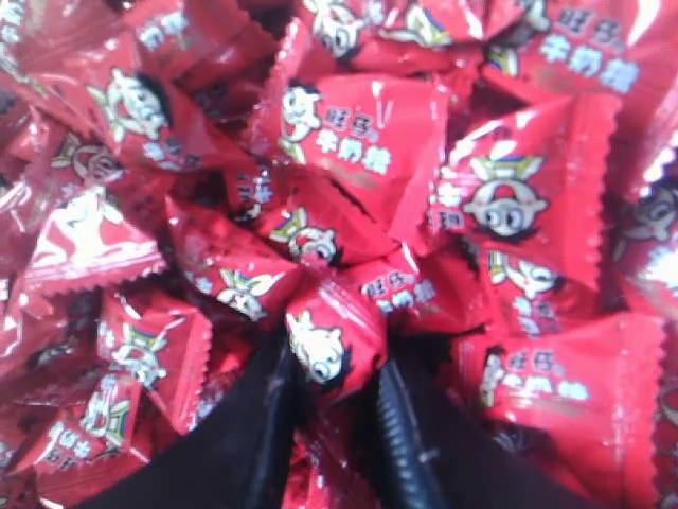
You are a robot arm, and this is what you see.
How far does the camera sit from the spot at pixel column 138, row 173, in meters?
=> roughly 0.107 meters
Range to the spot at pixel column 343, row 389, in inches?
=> roughly 3.6 inches
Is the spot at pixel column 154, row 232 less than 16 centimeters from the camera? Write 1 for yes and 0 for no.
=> 1
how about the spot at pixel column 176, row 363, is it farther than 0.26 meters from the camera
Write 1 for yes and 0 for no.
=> 0
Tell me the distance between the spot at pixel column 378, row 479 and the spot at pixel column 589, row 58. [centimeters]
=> roughly 7.7 centimeters
